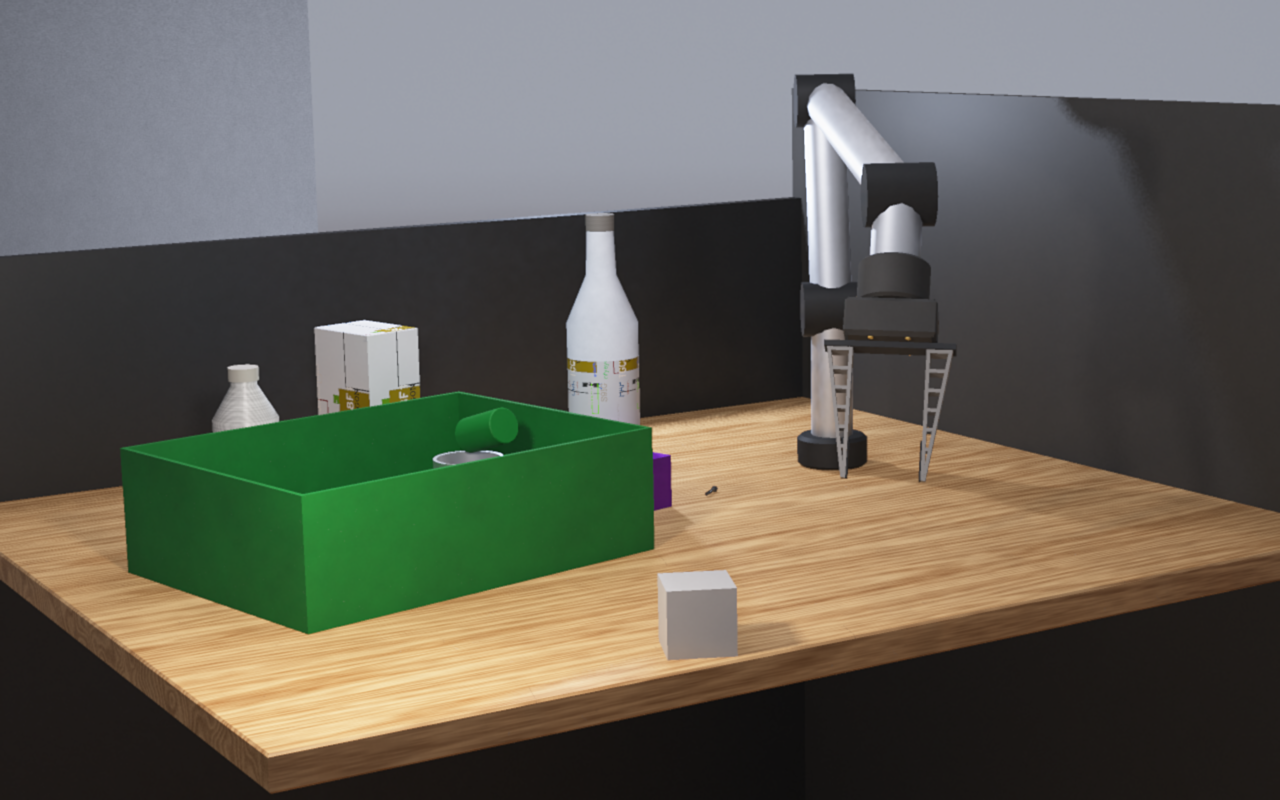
Q: Estimate depth: the block seen at (697, 615).
A: 5.7 feet
Q: Would you say the spot at pixel (383, 604) or the bottle seen at (603, 335) is farther from the camera?
A: The bottle seen at (603, 335)
Q: Distance between the bottle seen at (603, 335) and the cylinder seen at (486, 430) please
A: 0.7 feet
Q: Of the spot at pixel (1201, 527) and the spot at pixel (159, 772), which sits deeper in the scene?
A: The spot at pixel (159, 772)
Q: From where this photo was taken, how far away is the cylinder seen at (486, 430)?
A: 7.0 feet
Q: what's the real distance the spot at pixel (389, 553) to the block seen at (697, 615)
A: 1.0 feet
Q: What depth would a depth sensor at the camera report for the spot at pixel (884, 352)?
A: 6.6 feet
Q: whats closer to the camera the spot at pixel (389, 553) or the spot at pixel (721, 520)
A: The spot at pixel (389, 553)
